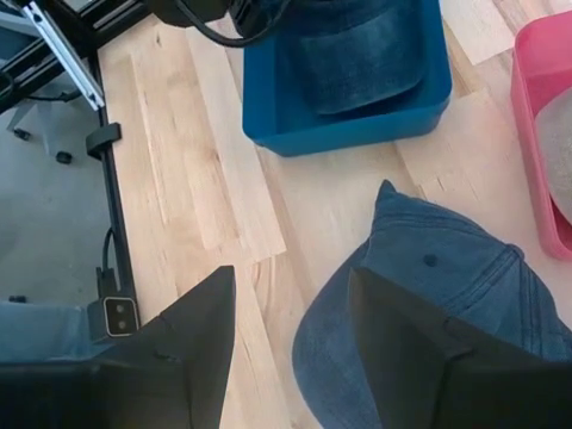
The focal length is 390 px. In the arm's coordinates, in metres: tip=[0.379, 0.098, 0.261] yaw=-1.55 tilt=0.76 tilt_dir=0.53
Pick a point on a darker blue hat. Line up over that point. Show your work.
Darker blue hat: pixel (358, 54)
Going straight down, the gripper lands at: (398, 316)
Gap right in the picture ≈ -0.008 m
Gap up in the picture ≈ 0.240 m
Picture right, in the arm's axes = (cos(yaw), sin(yaw)) = (cos(-1.55), sin(-1.55)) = (0.021, -1.000)
Picture up, in the arm's axes = (-sin(yaw), cos(yaw)) = (1.000, 0.021)
Move = gap right × picture right + gap up × picture up = -0.008 × (0.021, -1.000) + 0.240 × (1.000, 0.021) = (0.240, 0.013) m
New position = tip + move = (0.379, 0.098) + (0.240, 0.013) = (0.619, 0.111) m
Distance to move = √(0.240² + 0.013²) = 0.240 m
Lined up before the move (within 0.02 m)? 0.240 ≥ 0.02, so no
